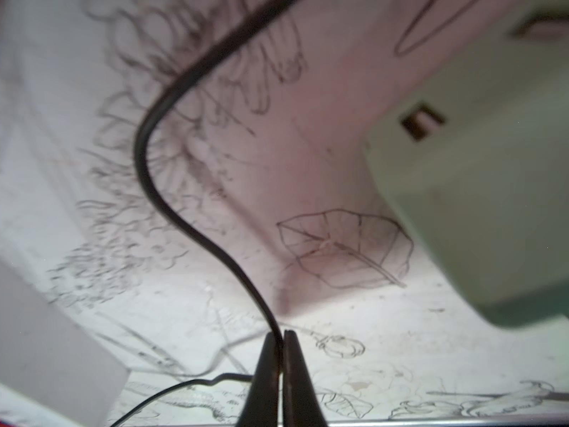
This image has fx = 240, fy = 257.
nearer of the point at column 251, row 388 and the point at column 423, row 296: the point at column 251, row 388
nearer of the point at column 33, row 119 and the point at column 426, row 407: the point at column 33, row 119
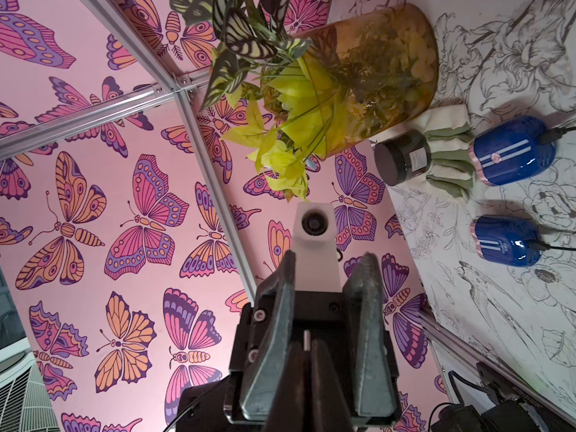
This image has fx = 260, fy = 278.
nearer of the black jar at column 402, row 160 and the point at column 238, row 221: the black jar at column 402, row 160
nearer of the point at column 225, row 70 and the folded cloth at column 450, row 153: the point at column 225, row 70
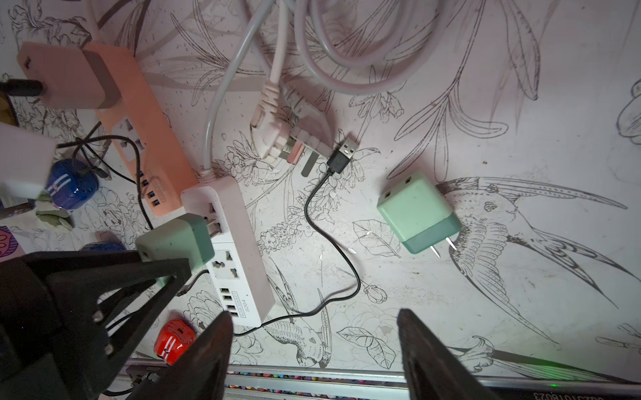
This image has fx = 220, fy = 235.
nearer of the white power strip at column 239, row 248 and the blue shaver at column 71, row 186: the white power strip
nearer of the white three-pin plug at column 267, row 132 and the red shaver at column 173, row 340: the white three-pin plug
